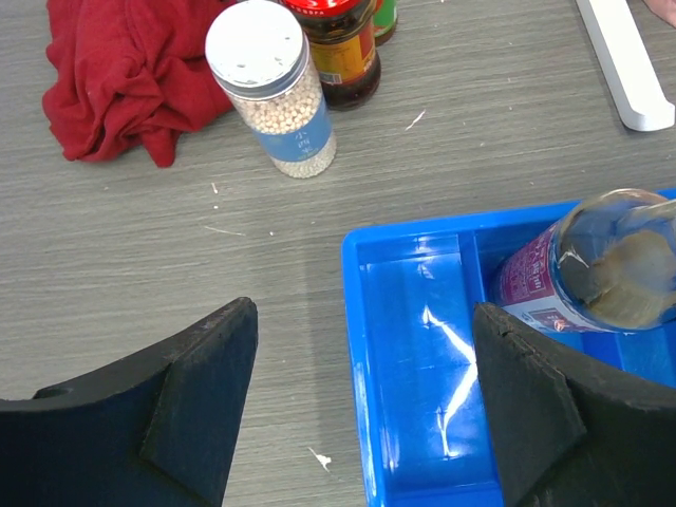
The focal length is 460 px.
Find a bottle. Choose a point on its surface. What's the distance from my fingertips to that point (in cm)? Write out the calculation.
Where the fingertips would meet: at (362, 311), depth ≈ 14.9 cm
Bottle: at (605, 274), depth ≈ 18.7 cm
Ahead = object depth - fingertip depth = 18.7 - 14.9 = 3.8 cm
Right of the fingertips ≈ 9.9 cm
Down from the fingertips ≈ -1.0 cm
Straight-line distance = sqrt(ahead^2 + right^2 + down^2) = sqrt(3.8^2 + 9.9^2 + (-1.0)^2) = 10.7 cm
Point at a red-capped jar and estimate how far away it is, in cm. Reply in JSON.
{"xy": [335, 20], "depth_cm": 29.0}
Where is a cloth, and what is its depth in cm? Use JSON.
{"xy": [135, 94], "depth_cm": 35.1}
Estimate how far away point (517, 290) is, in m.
0.275
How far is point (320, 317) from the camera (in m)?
0.377
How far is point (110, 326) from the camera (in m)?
0.386
